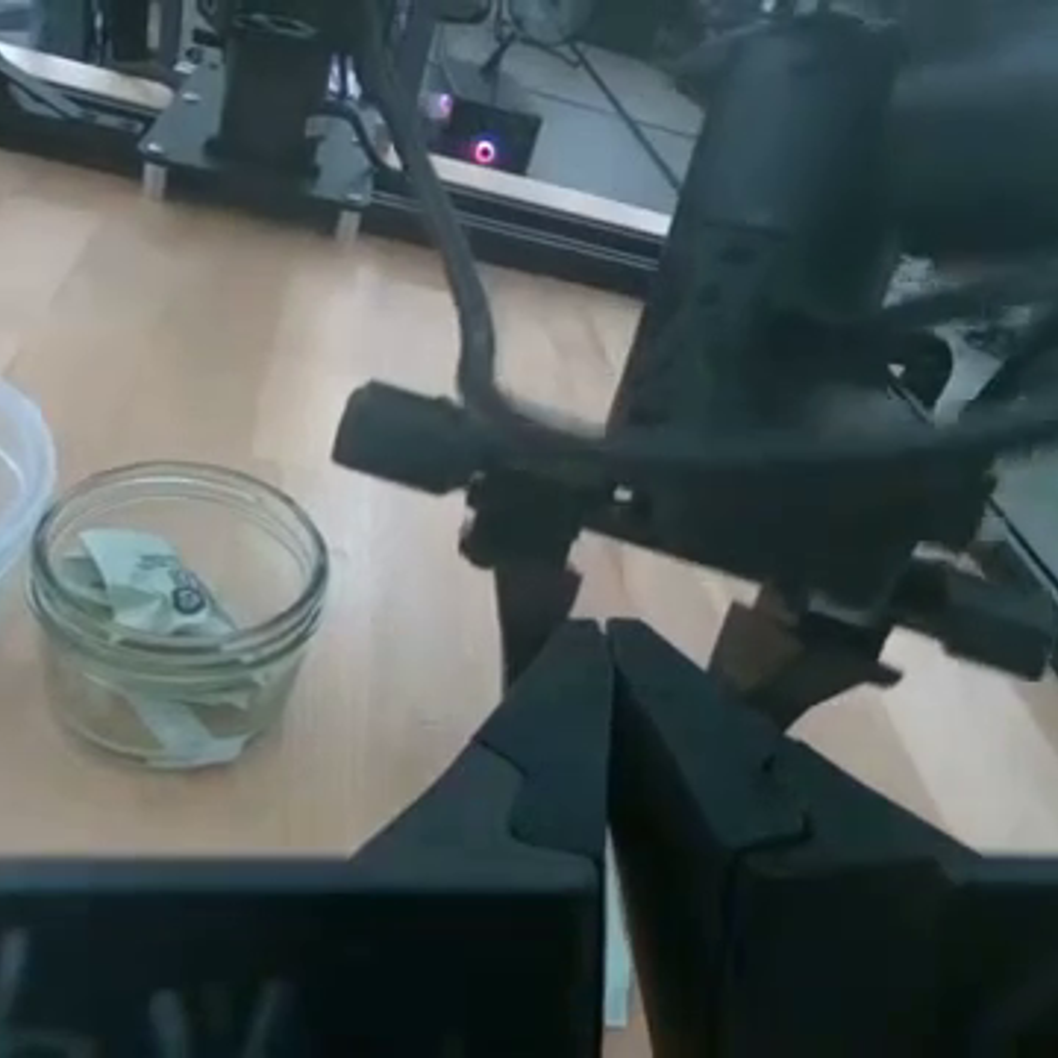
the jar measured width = 66 mm
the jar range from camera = 224 mm
